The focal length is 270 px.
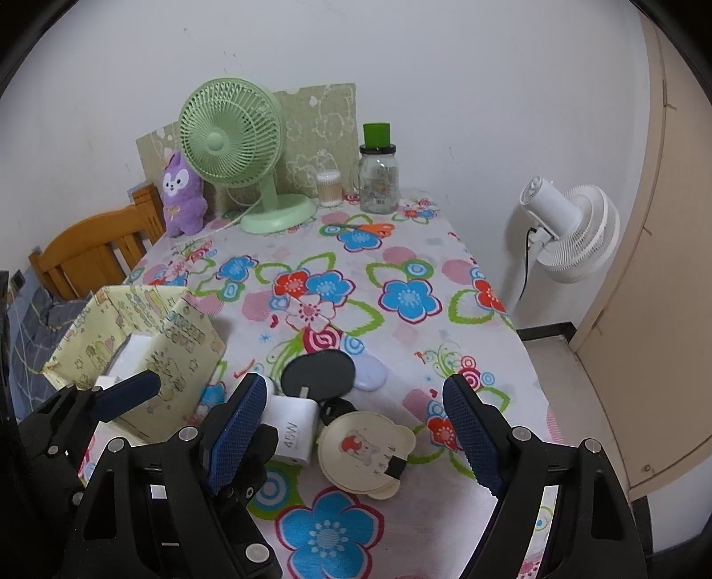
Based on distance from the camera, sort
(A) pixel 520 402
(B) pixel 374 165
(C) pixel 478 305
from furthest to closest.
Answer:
(B) pixel 374 165, (C) pixel 478 305, (A) pixel 520 402

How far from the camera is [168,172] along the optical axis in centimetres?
50.4

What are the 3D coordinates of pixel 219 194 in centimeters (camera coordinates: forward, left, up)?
(61.9, 35.4, 29.1)

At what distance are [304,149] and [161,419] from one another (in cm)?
60.8

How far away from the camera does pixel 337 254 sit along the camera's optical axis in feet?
1.44

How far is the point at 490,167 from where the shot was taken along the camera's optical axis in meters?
0.60

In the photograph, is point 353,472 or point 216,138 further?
point 216,138

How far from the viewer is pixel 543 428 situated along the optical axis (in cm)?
20.1

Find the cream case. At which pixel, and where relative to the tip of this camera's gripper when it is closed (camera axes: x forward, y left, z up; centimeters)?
(365, 450), offset (7.3, -0.9, -8.2)

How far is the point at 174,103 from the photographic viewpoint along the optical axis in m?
0.43

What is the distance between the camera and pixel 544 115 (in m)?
0.47

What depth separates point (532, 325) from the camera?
1.06 metres

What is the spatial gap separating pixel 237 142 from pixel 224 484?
0.46 m

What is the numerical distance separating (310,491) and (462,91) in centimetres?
77.2

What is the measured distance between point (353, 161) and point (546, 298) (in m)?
0.93

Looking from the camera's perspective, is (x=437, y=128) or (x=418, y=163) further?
(x=418, y=163)

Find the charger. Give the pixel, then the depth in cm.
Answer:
(293, 432), 20.4 cm

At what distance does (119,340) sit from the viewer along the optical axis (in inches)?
11.55

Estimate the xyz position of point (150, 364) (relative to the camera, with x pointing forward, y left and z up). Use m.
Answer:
(0.183, 0.173, -0.051)
